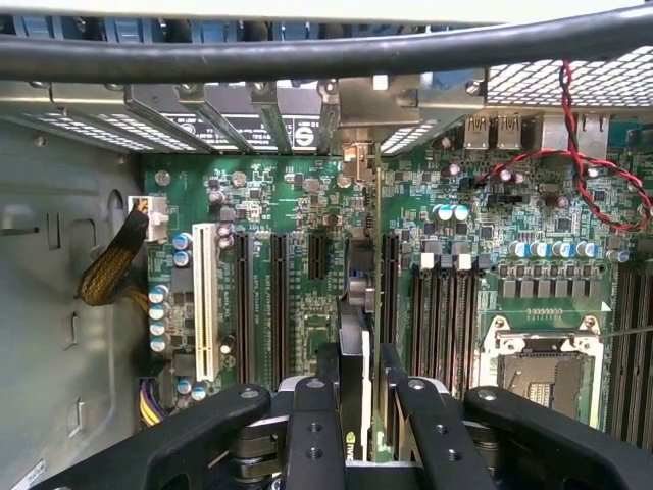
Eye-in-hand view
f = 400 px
Which has the lower depth value, point (100, 331) or point (297, 274)?
1: point (100, 331) 2: point (297, 274)
1
For this photo, is point (262, 359) or point (392, 103) closer to the camera?
1: point (262, 359) 2: point (392, 103)
2
point (251, 271) further from lens than point (219, 134)
1: Yes 2: No
1
What's the distance to point (20, 132) from the camera position?
1: 8.7 cm 2: 21.0 cm 3: 13.5 cm 4: 5.6 cm
3
